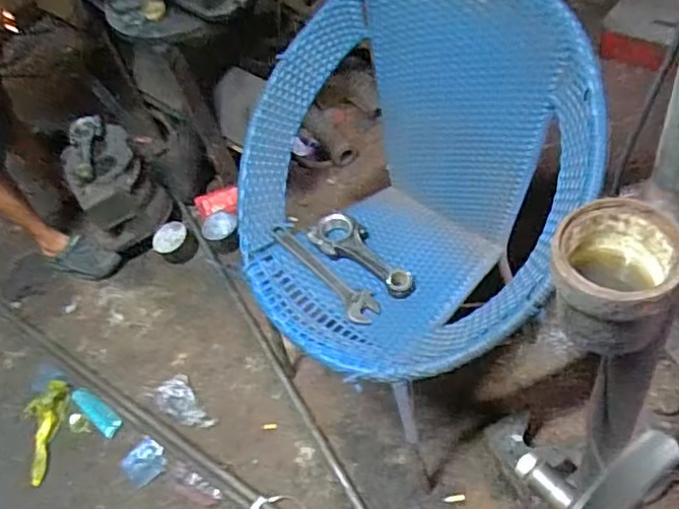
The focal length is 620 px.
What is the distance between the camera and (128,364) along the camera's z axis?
181.7 centimetres

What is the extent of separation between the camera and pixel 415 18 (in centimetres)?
118.7

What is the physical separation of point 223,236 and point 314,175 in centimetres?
38.8

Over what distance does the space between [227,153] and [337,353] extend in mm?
1106

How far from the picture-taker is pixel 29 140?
7.745 feet

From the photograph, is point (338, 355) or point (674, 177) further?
point (674, 177)

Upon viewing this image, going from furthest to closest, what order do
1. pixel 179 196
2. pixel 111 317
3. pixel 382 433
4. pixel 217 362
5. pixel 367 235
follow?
pixel 179 196 > pixel 111 317 > pixel 217 362 > pixel 382 433 > pixel 367 235

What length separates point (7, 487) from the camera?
1628 mm

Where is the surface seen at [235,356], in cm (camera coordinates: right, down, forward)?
(-29.1, 28.8, 175.5)

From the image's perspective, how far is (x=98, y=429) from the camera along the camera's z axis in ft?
5.536

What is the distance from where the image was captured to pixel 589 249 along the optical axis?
0.595 metres

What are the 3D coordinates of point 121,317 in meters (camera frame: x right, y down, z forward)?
(-0.675, 0.197, 1.942)

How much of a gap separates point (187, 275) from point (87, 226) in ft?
1.172

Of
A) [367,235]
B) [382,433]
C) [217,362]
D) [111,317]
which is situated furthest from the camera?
[111,317]

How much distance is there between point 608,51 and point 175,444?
1448mm

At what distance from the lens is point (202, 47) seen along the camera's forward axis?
1.774 m

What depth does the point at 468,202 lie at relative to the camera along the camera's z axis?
4.163 feet

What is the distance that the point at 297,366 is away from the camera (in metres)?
1.663

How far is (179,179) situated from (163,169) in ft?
0.237

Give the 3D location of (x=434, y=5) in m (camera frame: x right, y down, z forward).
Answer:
(0.178, -0.465, 1.146)

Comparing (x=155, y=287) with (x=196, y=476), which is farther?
(x=155, y=287)

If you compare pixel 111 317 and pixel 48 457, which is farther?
pixel 111 317

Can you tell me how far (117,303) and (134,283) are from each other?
81mm
